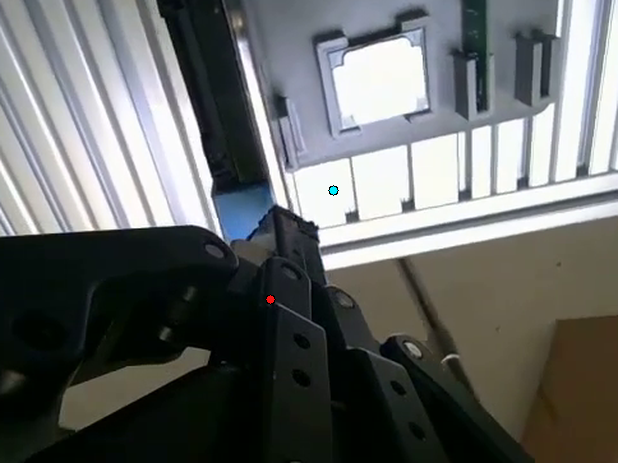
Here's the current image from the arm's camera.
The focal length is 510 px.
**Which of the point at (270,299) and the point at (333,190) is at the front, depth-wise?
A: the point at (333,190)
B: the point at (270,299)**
B: the point at (270,299)

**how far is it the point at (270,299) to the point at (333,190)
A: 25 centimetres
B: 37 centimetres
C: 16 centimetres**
A: 25 centimetres

